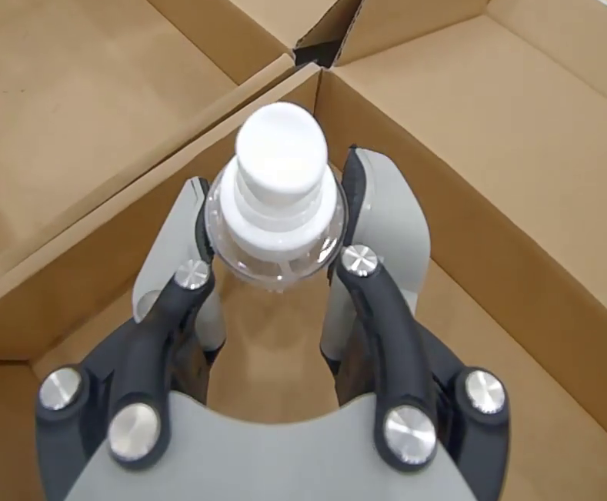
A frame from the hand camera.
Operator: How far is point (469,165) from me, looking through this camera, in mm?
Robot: 169 millimeters.
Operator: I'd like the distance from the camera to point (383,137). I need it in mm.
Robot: 184 millimeters.
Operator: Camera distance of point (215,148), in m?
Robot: 0.165 meters.
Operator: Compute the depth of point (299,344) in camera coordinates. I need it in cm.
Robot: 20.8 centimeters.
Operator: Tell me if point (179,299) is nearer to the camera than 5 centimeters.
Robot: No.
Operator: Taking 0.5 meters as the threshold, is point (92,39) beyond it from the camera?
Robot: No.
